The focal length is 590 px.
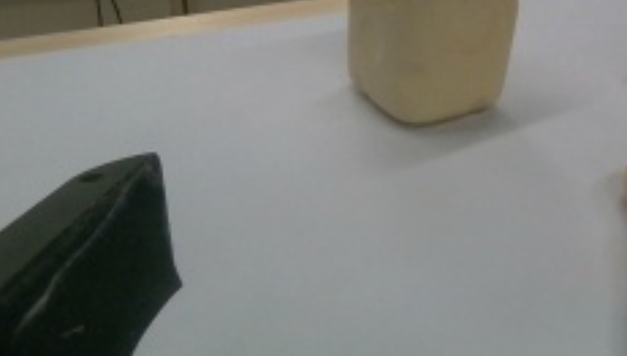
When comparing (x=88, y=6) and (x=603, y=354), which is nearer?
(x=603, y=354)

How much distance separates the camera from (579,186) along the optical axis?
294mm

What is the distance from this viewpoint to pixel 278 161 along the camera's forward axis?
317 millimetres

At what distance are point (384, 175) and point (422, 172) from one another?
2.0 centimetres

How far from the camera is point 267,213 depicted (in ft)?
0.926

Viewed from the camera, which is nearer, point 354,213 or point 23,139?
point 354,213

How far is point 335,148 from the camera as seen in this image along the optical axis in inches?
12.92

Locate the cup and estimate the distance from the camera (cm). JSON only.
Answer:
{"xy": [438, 14], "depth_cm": 29.7}

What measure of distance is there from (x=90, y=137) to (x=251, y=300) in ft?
0.514

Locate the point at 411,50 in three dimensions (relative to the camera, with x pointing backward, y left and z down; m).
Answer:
(-0.311, -0.053, -0.069)

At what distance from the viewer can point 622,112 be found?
35.9 centimetres

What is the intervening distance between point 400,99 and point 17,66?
25.8cm

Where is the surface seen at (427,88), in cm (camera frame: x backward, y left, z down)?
(-32.2, -6.4, -5.0)

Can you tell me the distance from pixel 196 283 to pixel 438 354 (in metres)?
0.100

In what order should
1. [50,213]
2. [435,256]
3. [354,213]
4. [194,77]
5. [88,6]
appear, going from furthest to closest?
[88,6] > [194,77] > [354,213] > [435,256] > [50,213]

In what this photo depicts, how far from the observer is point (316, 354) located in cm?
21.7

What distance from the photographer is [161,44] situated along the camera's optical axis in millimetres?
443

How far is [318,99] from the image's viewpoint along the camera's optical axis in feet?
1.224
